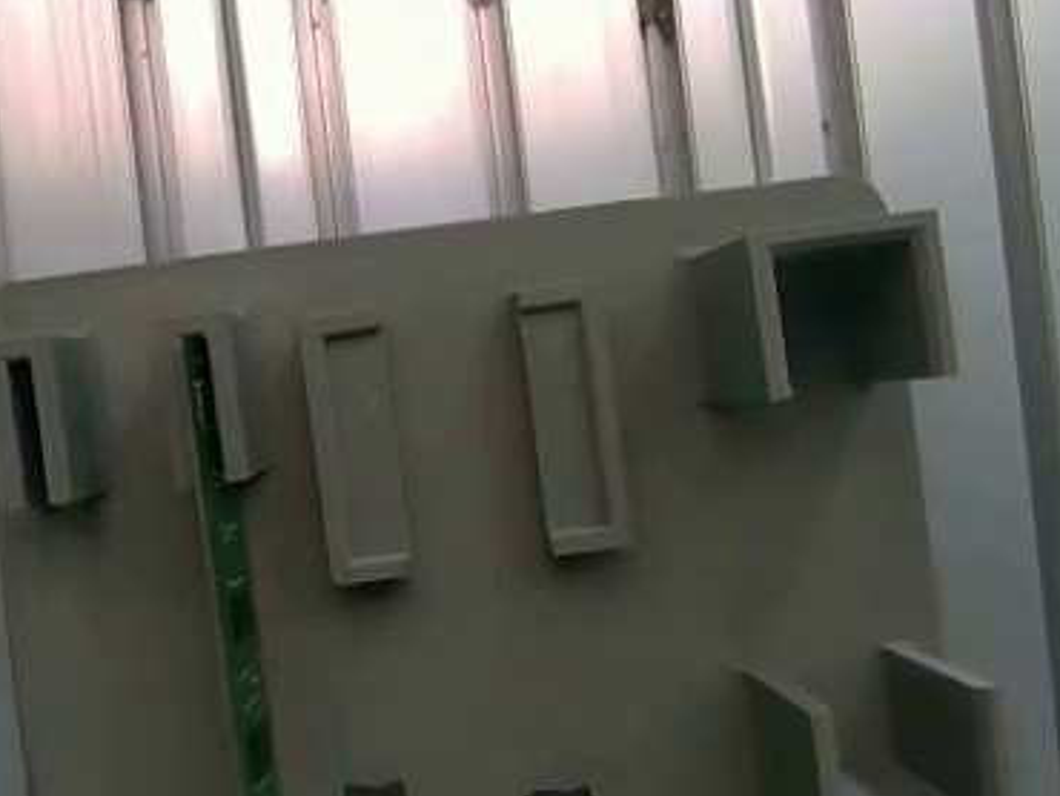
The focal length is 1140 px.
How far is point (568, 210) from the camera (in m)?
0.255
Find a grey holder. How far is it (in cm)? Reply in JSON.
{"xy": [840, 304], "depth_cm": 25.1}
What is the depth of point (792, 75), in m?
0.264
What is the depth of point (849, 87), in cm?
26.5
